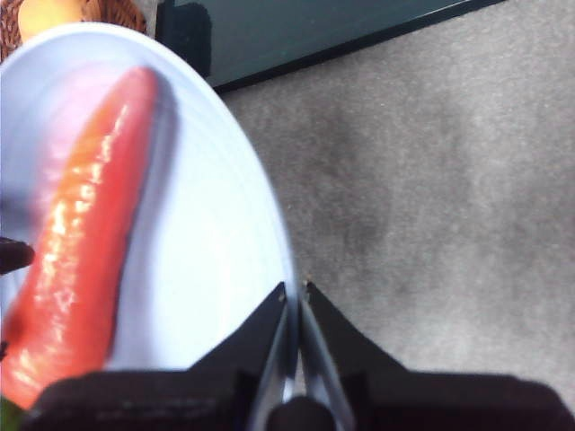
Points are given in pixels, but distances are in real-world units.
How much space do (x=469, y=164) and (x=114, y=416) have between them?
0.171 m

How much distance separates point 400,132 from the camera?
0.667 ft

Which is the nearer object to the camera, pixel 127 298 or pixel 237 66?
pixel 127 298

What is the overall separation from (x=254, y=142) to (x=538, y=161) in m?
0.160

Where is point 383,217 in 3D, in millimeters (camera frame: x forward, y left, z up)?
(202, -44, -2)

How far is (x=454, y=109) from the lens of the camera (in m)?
0.189

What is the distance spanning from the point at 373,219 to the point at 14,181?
0.175 meters

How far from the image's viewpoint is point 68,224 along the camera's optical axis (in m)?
0.173

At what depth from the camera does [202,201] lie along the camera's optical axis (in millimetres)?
164

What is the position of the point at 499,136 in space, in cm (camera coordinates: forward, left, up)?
(17.6, -8.8, 3.4)

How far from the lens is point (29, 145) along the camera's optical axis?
0.618 ft

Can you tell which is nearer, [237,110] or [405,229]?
[405,229]

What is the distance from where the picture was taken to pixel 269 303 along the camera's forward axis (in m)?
0.111

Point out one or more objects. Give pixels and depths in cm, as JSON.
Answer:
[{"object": "carrot", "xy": [82, 243], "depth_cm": 17.4}]

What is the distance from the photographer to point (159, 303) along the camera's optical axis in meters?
0.178

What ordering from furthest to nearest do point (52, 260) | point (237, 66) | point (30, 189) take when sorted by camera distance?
point (237, 66) → point (30, 189) → point (52, 260)

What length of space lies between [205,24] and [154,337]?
0.741 ft

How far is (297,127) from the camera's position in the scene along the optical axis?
242mm
